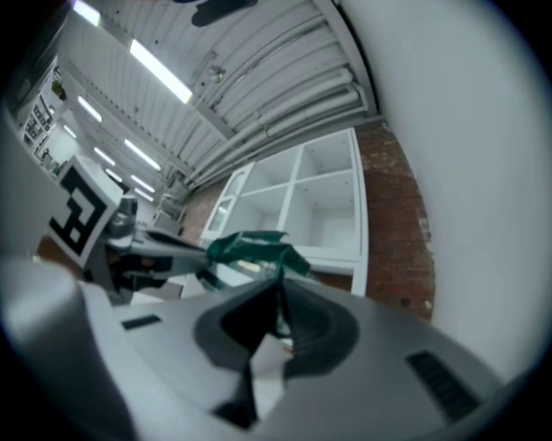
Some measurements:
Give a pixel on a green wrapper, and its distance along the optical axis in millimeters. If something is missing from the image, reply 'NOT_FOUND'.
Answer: (251, 250), 147 mm
